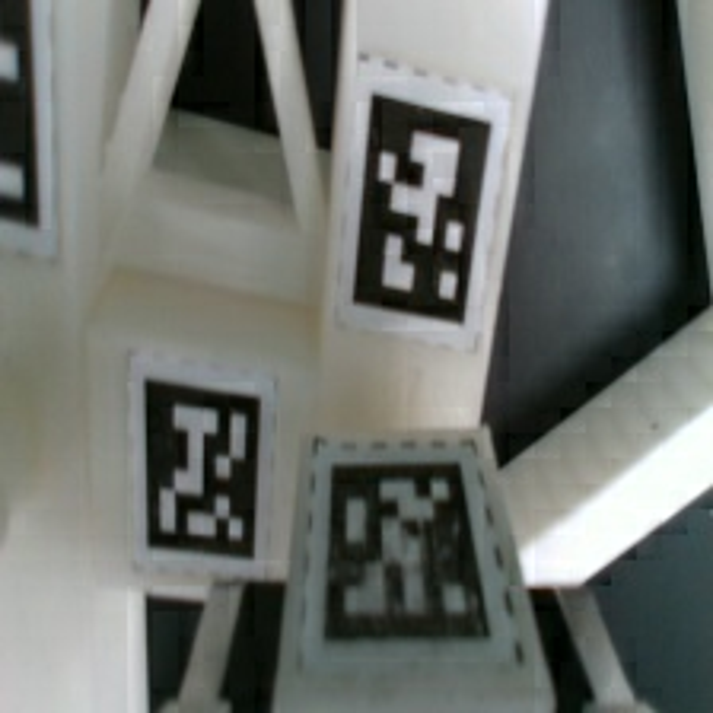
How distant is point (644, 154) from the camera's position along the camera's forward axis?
7.24 inches

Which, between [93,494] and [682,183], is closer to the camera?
[93,494]

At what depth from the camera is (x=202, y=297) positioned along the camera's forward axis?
3.82 inches

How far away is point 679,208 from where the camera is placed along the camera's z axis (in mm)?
189

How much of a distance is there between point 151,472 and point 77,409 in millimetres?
14

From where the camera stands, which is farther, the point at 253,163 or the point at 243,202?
the point at 253,163

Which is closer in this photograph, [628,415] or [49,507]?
[49,507]

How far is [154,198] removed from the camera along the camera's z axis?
94 millimetres

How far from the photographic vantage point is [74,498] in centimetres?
9.8

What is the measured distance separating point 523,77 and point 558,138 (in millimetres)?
111

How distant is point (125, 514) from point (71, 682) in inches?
1.09

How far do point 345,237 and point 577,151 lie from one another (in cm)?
12.8

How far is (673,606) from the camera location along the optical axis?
0.778 feet

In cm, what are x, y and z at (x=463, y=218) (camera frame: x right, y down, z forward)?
(1.7, -1.3, 8.7)

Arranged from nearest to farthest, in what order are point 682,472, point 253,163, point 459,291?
1. point 459,291
2. point 253,163
3. point 682,472

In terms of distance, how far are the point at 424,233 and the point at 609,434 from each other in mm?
142

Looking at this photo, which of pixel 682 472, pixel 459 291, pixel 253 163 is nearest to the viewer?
pixel 459 291

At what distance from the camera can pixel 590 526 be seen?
18.7 cm

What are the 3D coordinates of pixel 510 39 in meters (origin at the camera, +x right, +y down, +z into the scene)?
(0.023, -0.027, 0.079)

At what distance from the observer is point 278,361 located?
0.094 meters

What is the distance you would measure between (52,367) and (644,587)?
0.797ft

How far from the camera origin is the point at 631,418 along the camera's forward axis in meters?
0.195

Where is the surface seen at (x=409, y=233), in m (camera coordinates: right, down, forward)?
(0.008, -0.011, 0.087)
